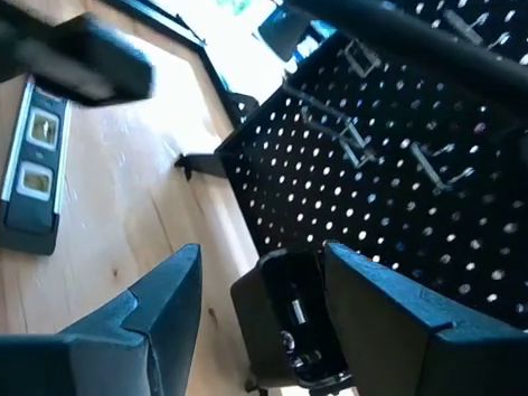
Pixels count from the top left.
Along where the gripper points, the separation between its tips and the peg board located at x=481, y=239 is 150 millimetres.
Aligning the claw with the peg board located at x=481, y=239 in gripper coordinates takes 181 millimetres right and 73 millimetres down.
